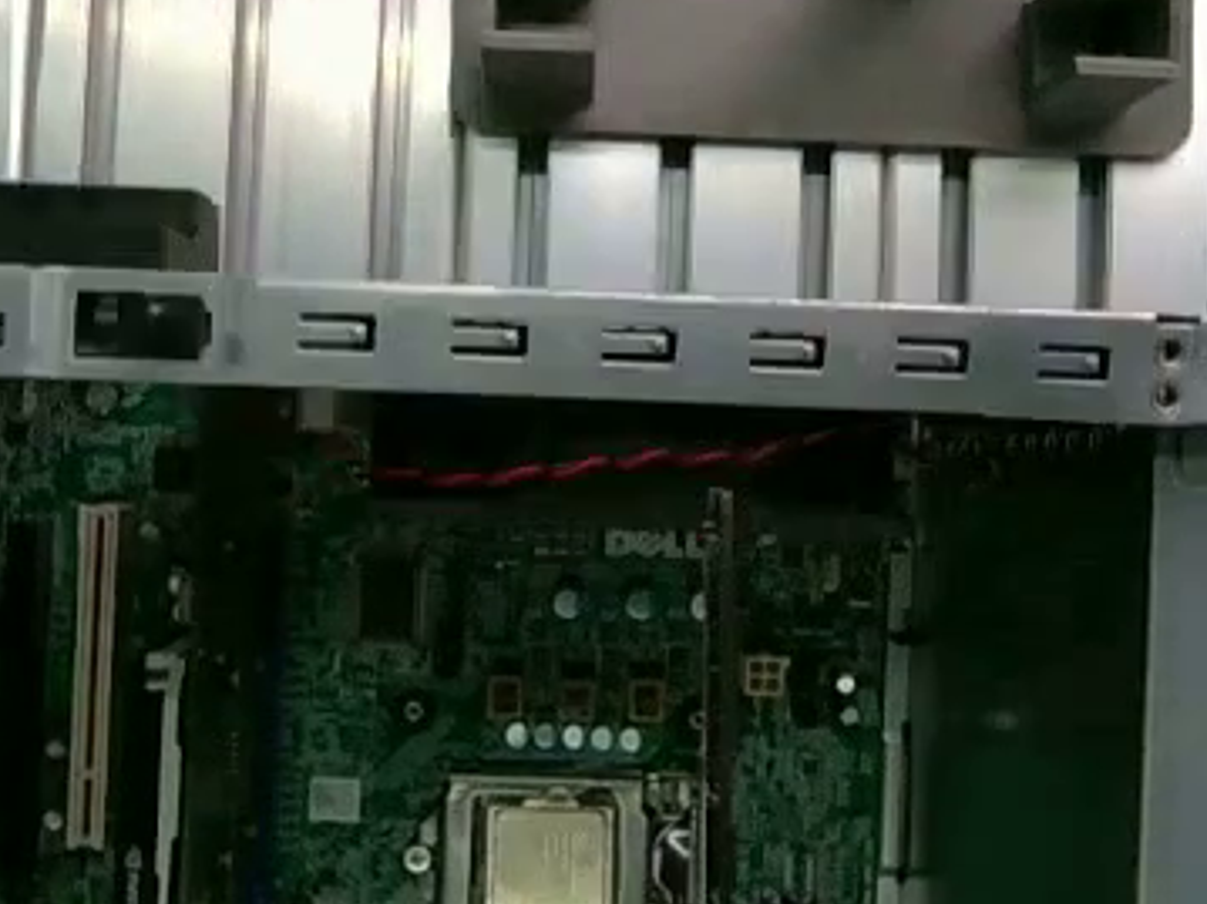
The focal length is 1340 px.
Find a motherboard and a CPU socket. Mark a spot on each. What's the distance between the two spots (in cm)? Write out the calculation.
Motherboard: at (347, 751), depth ≈ 35.0 cm
CPU socket: at (542, 851), depth ≈ 34.6 cm
Difference in the image plane ≈ 5.7 cm
Depth difference = 35.0 − 34.6 = 0.4 cm
Total distance = √(difference in the image plane² + depth difference²) = √(5.7² + 0.4²) = 5.7 cm
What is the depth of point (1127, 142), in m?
0.371
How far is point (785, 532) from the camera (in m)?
0.356
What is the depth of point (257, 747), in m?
0.326
